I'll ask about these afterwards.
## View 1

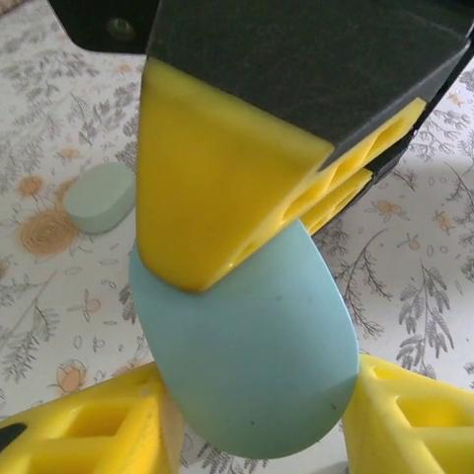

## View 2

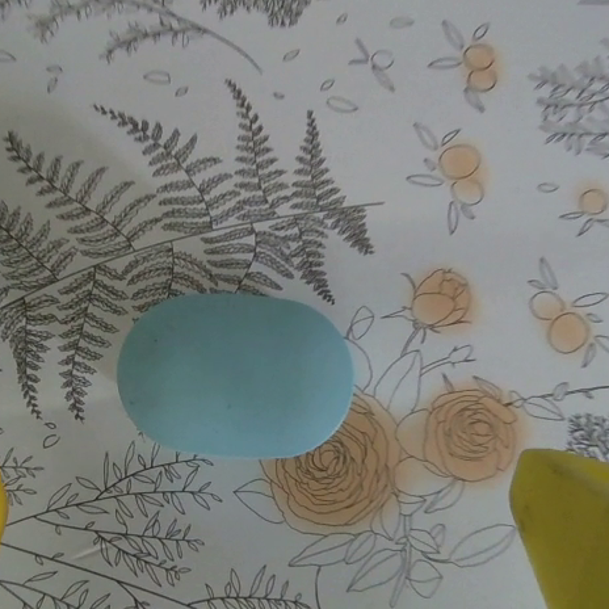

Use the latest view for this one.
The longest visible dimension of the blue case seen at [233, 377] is 59 mm.
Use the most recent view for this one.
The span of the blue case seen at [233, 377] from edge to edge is 40 mm.
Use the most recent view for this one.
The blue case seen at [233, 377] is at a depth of 124 mm.
